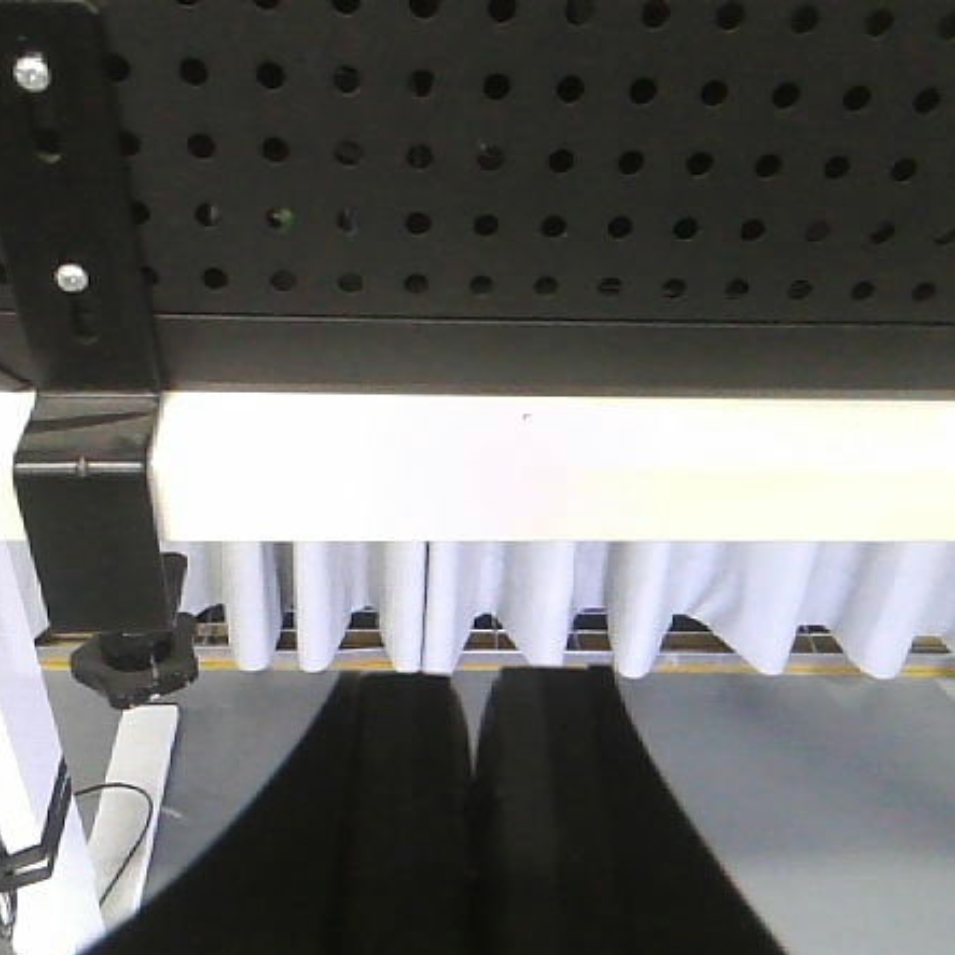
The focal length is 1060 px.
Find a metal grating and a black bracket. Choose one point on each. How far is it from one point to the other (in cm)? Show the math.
Metal grating: at (932, 162), depth ≈ 25.1 cm
Black bracket: at (31, 54), depth ≈ 21.4 cm
Offset across the image ≈ 19.6 cm
Depth offset = 25.1 - 21.4 = 3.7 cm
Total distance = √(offset across the image² + depth offset²) = √(19.6² + 3.7²) = 19.9 cm
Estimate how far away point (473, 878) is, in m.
0.080
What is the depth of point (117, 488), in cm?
24.6
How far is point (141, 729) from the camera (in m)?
1.213
